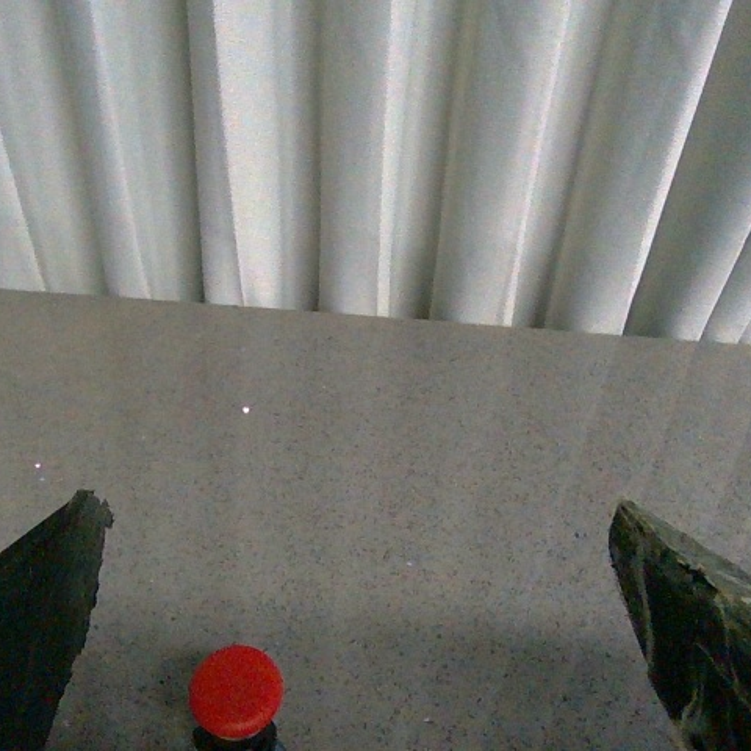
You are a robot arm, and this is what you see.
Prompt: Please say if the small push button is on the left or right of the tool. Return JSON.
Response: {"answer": "left"}

